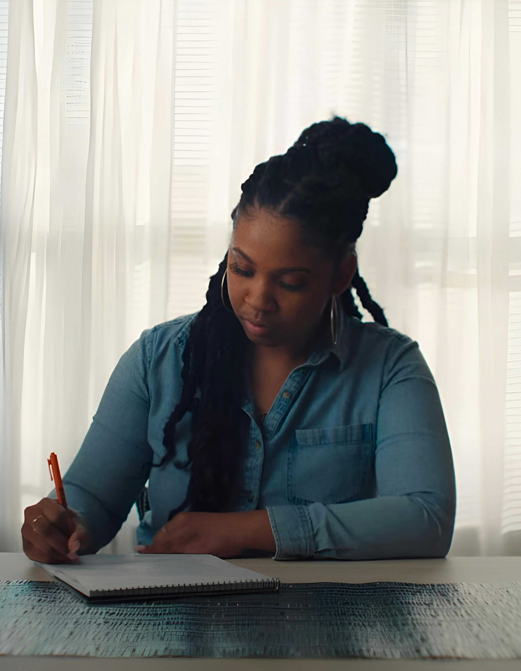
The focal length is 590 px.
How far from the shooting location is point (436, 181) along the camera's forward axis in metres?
1.50

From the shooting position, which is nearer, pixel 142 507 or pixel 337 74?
pixel 142 507

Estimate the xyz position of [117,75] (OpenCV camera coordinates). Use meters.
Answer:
(-0.36, -0.66, 1.48)

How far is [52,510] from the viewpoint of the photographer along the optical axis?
813 mm

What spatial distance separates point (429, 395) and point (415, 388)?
3 cm

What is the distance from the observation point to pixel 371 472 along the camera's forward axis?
1084mm

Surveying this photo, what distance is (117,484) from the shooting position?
3.55 ft

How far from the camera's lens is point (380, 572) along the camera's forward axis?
2.37 feet

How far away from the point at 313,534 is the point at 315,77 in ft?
3.75

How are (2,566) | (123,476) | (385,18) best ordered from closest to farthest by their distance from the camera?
(2,566)
(123,476)
(385,18)

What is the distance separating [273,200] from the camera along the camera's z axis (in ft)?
3.62

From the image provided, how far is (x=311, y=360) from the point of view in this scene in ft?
3.72

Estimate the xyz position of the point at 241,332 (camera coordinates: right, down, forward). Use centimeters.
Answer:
(-4, -1, 118)

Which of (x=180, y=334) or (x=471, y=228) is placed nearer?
(x=180, y=334)

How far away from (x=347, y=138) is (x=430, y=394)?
0.50m

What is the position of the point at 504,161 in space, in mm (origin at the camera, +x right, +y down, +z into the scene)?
(622, -444, 1494)

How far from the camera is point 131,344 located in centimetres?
139

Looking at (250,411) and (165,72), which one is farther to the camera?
(165,72)

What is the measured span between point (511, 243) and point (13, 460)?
4.55 ft

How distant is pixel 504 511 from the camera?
1.49 m

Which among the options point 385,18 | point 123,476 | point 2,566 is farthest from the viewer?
point 385,18

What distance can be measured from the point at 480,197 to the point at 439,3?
51cm

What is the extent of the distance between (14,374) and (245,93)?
921 mm
